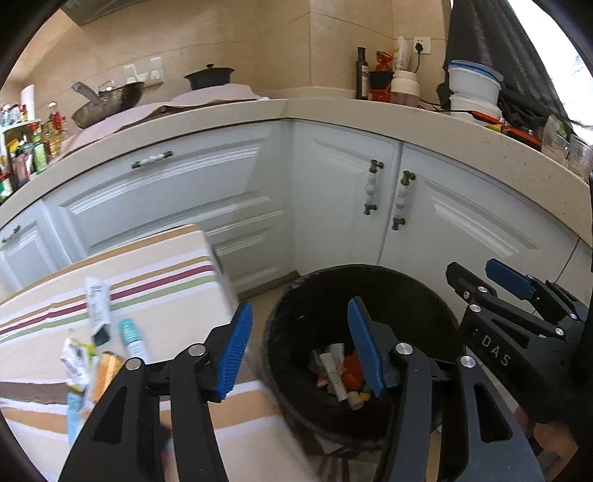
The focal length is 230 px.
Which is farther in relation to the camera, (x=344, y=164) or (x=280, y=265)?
(x=280, y=265)

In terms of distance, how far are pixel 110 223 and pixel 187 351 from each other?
2.124 ft

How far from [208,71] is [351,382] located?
3.233 ft

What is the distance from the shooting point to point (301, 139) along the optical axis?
0.60 meters

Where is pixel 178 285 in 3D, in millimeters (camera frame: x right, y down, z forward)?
(-136, 41, 228)

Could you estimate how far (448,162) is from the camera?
27.3 cm

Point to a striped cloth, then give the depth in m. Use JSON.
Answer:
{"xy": [155, 281], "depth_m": 0.232}

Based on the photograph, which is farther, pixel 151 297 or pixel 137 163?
pixel 137 163

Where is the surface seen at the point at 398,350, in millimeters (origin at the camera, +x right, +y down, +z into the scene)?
(37, 38, 73)

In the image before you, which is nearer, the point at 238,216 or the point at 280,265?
the point at 238,216

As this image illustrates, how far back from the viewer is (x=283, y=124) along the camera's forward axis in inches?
23.60

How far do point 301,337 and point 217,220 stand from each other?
1.548 ft

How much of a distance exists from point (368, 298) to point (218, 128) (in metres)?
0.54

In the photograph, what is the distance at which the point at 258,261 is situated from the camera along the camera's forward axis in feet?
2.78

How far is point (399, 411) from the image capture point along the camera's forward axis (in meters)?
0.05

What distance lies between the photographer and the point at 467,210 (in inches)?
10.83

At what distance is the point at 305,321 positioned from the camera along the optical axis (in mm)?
345

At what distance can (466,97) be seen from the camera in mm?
401
